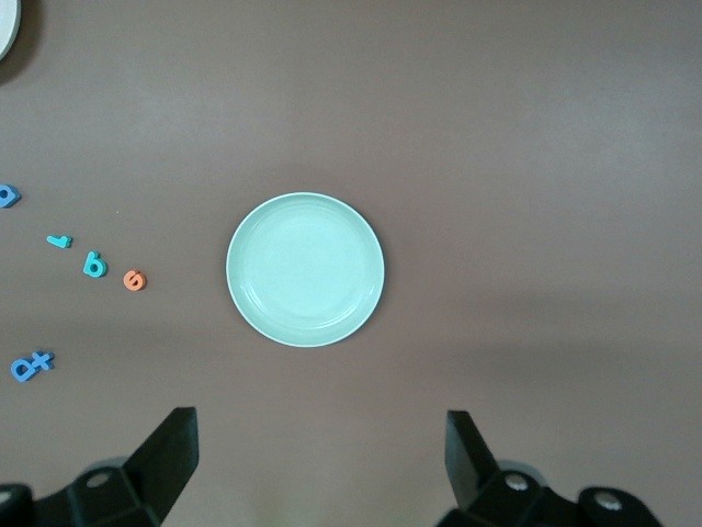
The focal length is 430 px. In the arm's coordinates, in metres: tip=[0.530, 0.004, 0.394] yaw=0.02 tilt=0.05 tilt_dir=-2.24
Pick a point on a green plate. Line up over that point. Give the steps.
Green plate: at (305, 268)
Where the gripper would land: (352, 264)
Gap right in the image ≈ -0.061 m
Gap up in the image ≈ -0.005 m
Image right, in the arm's axes = (cos(yaw), sin(yaw)) = (cos(0.02), sin(0.02)) = (1.000, 0.020)
Image up, in the arm's axes = (-sin(yaw), cos(yaw)) = (-0.020, 1.000)
Move = gap right × image right + gap up × image up = -0.061 × (1.000, 0.020) + (-0.005) × (-0.020, 1.000) = (-0.061, -0.006) m
Goal = tip + move = (0.530, 0.004) + (-0.061, -0.006) = (0.469, -0.002) m
Distance to move = √((-0.061)² + (-0.006)²) = 0.061 m
Lined up already (within 0.02 m)? 0.061 ≥ 0.02, so no
